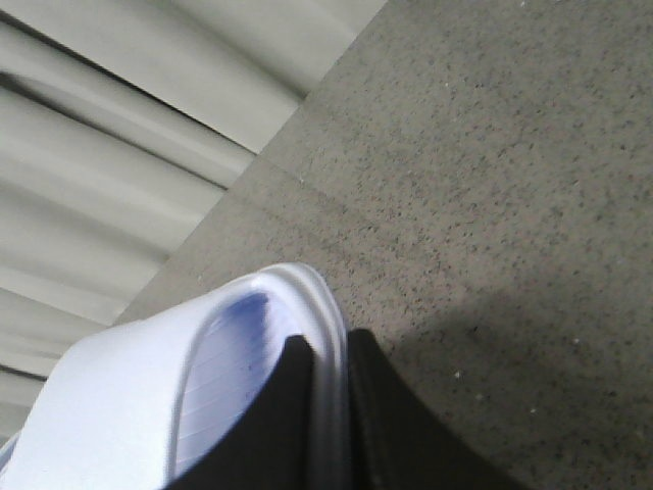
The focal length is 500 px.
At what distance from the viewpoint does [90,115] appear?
0.607 m

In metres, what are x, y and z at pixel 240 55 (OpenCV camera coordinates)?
(-0.104, -0.205, 0.576)

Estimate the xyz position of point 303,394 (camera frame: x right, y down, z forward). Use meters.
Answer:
(-0.005, 0.027, 0.085)

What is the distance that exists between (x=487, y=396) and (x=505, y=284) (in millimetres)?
58

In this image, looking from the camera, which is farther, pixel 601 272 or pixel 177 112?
pixel 177 112

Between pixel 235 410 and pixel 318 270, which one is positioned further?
pixel 318 270

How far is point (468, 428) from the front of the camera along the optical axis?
24.4 cm

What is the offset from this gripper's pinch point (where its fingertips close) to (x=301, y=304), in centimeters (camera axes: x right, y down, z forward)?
(-0.8, -1.5, 0.2)

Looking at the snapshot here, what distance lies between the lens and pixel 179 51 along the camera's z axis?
21.57 inches

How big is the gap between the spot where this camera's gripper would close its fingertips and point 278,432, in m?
0.043

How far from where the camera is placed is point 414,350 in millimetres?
293

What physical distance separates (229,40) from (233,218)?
20.7 cm

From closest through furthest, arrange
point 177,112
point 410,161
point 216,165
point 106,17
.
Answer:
1. point 410,161
2. point 106,17
3. point 177,112
4. point 216,165

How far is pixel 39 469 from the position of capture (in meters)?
0.145

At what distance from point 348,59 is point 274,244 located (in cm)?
21.9

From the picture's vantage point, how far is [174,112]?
60.6 cm

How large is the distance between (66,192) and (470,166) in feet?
1.925

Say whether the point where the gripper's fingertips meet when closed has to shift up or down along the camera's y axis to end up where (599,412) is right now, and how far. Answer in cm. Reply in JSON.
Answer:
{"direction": "down", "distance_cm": 3.9}

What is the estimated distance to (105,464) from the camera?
0.133 metres

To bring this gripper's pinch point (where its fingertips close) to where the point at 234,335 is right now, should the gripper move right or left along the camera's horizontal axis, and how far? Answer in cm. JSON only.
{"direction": "left", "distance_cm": 3.2}

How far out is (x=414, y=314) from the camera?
0.999ft

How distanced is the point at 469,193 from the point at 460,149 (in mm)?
40

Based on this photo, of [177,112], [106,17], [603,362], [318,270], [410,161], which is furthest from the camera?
[177,112]

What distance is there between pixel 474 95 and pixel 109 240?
23.30 inches

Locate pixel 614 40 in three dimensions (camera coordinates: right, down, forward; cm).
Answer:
(15.4, -10.5, 27.4)

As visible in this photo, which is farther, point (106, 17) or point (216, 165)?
point (216, 165)

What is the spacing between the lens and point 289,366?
0.097 m
